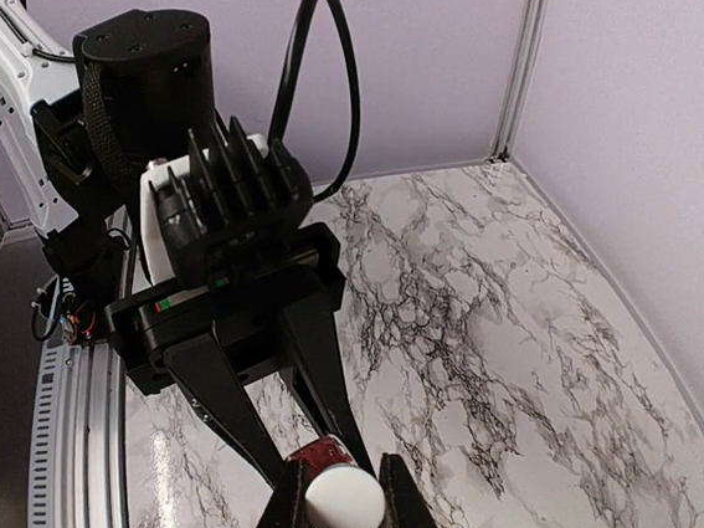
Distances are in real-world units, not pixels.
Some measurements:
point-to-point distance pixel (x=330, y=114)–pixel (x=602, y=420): 24.4 inches
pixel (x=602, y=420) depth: 17.4 inches
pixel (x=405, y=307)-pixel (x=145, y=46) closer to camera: Pixel (x=145, y=46)
